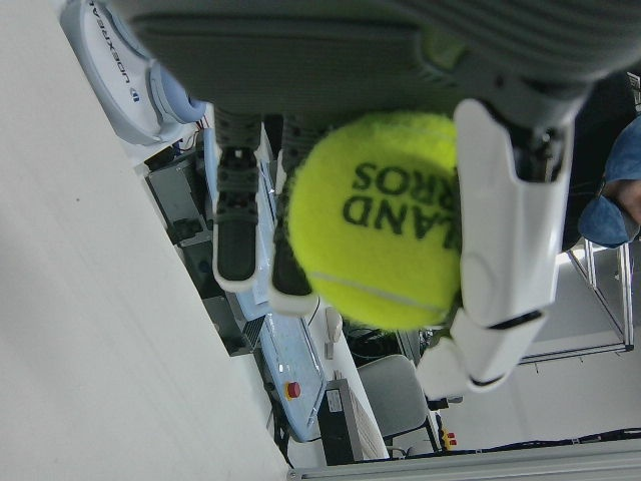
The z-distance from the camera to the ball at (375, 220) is 10.2 centimeters.
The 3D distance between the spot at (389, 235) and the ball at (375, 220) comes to 0.5 centimeters.
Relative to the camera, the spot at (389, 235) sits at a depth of 10.1 centimeters.
